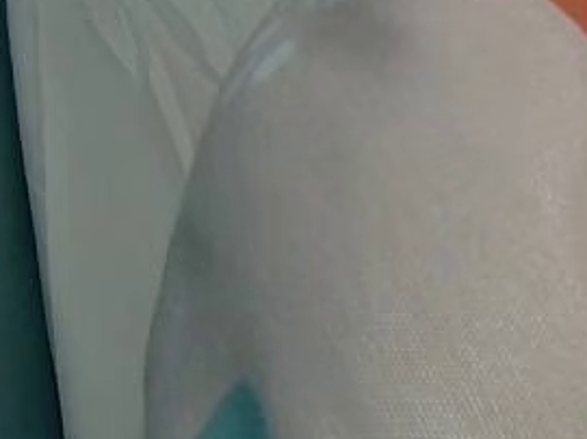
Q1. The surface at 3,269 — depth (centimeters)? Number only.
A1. 47.9

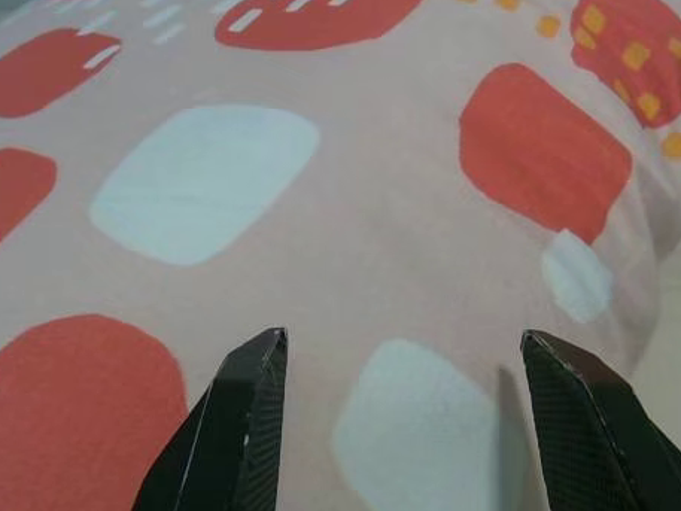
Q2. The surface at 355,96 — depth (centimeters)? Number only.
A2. 17.2

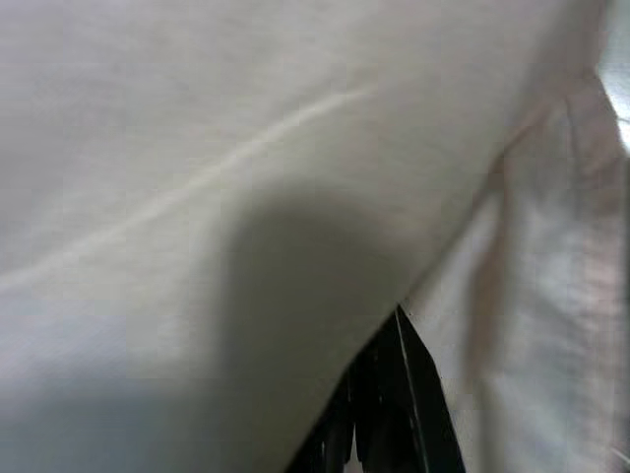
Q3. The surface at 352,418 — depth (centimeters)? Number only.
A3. 7.1

